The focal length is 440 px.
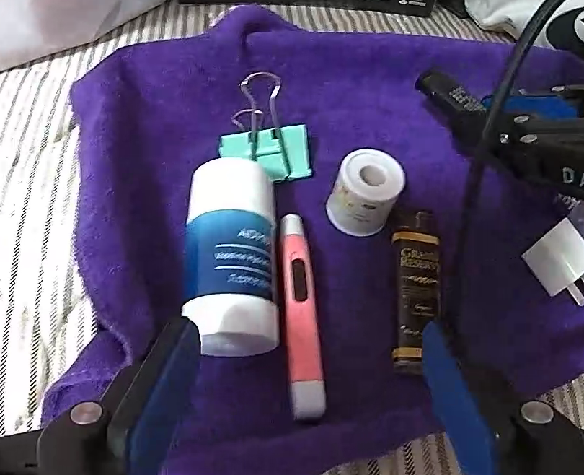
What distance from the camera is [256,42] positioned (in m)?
0.226

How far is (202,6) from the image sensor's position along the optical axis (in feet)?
0.984

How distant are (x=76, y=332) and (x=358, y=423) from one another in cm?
12.4

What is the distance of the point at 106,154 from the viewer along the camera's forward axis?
18.1 cm

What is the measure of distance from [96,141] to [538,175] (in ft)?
0.606

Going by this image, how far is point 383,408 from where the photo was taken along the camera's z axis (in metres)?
0.170

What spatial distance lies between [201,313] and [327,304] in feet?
0.205

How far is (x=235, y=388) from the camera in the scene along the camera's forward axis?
16.8cm

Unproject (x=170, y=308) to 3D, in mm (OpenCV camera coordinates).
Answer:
(-50, 30, 177)

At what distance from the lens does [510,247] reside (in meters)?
0.216

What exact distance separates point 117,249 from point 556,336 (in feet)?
0.684

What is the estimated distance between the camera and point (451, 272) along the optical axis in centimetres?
19.8

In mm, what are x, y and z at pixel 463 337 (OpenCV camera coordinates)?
(78, 47, 189)

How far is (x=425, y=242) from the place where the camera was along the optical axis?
19.9cm

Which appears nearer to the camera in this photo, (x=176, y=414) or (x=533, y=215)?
(x=176, y=414)

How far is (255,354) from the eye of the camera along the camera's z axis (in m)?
0.171

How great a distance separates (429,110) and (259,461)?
0.221 m

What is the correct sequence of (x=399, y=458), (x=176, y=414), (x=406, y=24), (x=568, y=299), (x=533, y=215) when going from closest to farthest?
1. (x=176, y=414)
2. (x=399, y=458)
3. (x=568, y=299)
4. (x=533, y=215)
5. (x=406, y=24)

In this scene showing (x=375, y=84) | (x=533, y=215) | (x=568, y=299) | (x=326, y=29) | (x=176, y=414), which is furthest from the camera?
(x=326, y=29)

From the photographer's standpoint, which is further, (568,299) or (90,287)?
(568,299)

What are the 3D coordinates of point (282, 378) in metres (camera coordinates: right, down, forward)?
(-0.004, 0.057, 0.173)

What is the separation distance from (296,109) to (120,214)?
121 millimetres

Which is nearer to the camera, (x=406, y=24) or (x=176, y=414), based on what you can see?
(x=176, y=414)
